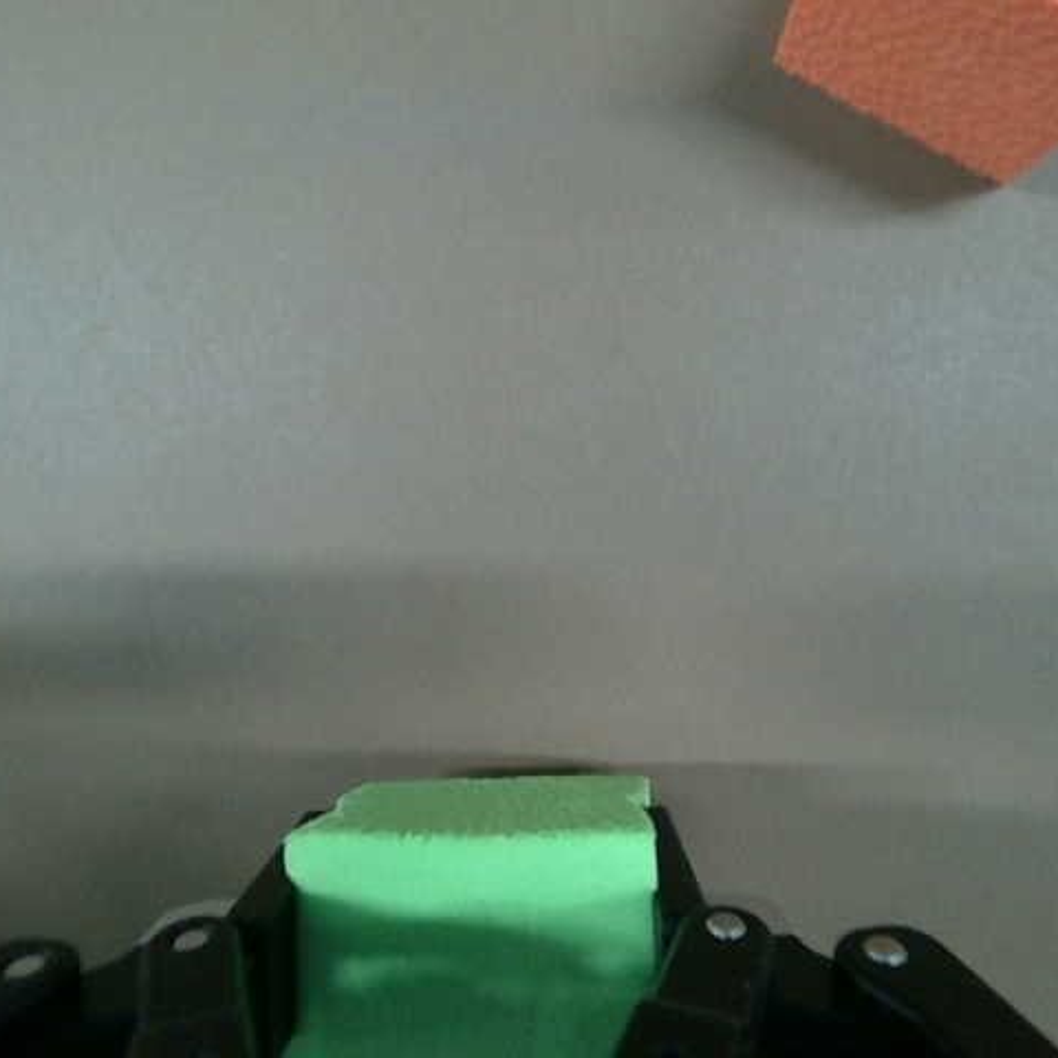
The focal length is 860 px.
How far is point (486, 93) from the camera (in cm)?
19.7
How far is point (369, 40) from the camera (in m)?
0.200
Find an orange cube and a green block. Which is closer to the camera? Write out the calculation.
Orange cube: at (995, 82), depth ≈ 15.1 cm
Green block: at (477, 913), depth ≈ 12.8 cm
Comparison: 12.8 < 15.1
Answer: green block
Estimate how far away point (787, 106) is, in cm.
18.6
